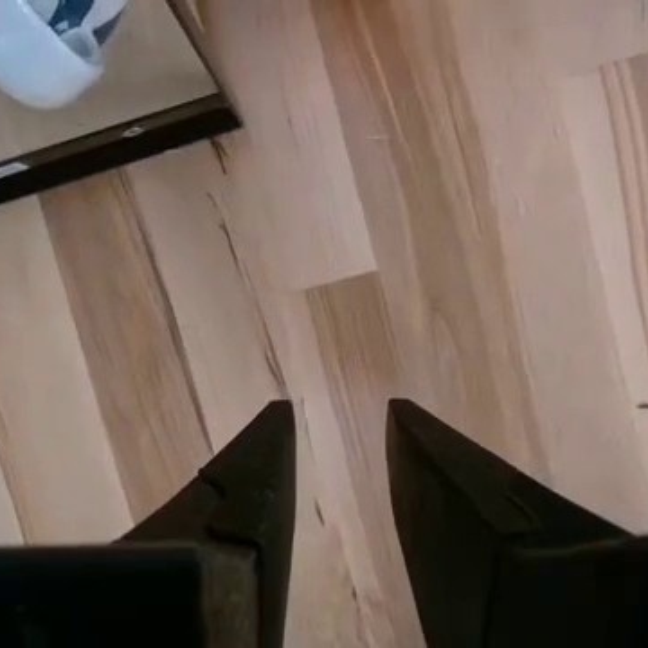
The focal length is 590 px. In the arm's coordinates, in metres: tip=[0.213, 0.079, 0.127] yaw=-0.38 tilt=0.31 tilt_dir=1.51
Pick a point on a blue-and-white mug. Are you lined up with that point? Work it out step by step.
Blue-and-white mug: at (33, 42)
Spot straight below the gripper: (349, 349)
Gap right in the image ≈ -0.063 m
Gap up in the image ≈ 0.074 m
Image right, in the arm's axes = (cos(yaw), sin(yaw)) = (cos(-0.38), sin(-0.38)) = (0.929, -0.371)
Image up, in the arm's axes = (-sin(yaw), cos(yaw)) = (0.371, 0.929)
Move = gap right · image right + gap up · image up = -0.063 · (0.929, -0.371) + 0.074 · (0.371, 0.929) = (-0.031, 0.092) m
New position = tip + move = (0.213, 0.079) + (-0.031, 0.092) = (0.182, 0.171) m
Distance to move = √((-0.031)² + 0.092²) = 0.097 m
Lined up (within 0.02 m)? 0.097 ≥ 0.02, so no
